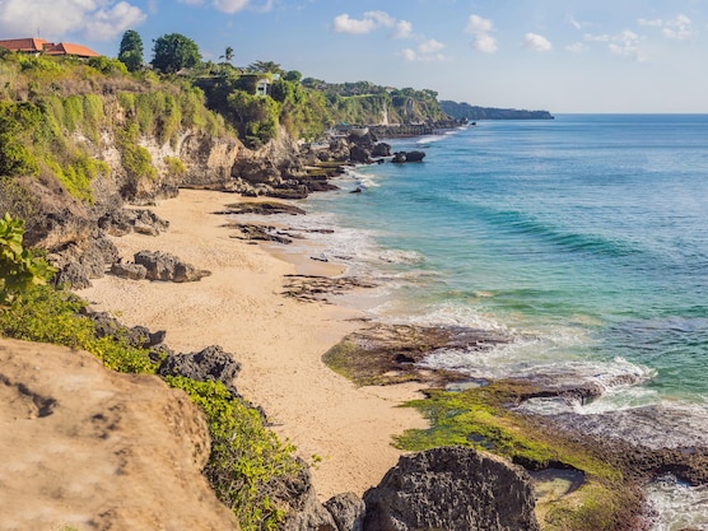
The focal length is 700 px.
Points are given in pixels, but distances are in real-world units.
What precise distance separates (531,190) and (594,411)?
52700 mm

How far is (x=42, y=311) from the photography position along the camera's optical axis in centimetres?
1659

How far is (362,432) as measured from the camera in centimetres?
1955

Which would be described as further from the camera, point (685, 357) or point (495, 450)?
point (685, 357)

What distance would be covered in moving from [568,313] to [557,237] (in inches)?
680

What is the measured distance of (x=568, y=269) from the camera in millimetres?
37928

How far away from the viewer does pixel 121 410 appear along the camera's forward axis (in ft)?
33.7

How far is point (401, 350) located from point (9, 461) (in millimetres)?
17639

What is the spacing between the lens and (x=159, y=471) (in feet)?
30.1

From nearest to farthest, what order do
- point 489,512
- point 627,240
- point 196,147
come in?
point 489,512 → point 627,240 → point 196,147

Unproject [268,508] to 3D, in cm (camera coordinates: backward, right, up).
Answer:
(-1141, -140, -396)

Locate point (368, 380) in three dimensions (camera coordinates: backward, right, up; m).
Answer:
(-23.24, 0.49, -3.81)

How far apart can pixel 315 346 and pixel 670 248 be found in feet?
89.3

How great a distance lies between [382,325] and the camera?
2829 centimetres

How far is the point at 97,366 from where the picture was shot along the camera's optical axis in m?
11.8

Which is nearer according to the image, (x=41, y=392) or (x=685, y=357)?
(x=41, y=392)

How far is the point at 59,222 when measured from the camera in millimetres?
29646

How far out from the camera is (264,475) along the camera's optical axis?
1148 cm

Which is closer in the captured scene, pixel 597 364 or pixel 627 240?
pixel 597 364

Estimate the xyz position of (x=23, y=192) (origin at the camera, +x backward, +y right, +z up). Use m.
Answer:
(-28.90, -13.53, 2.97)

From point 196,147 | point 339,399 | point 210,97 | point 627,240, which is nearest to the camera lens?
point 339,399

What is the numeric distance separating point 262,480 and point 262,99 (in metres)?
64.4

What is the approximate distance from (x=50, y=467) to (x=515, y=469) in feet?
26.6
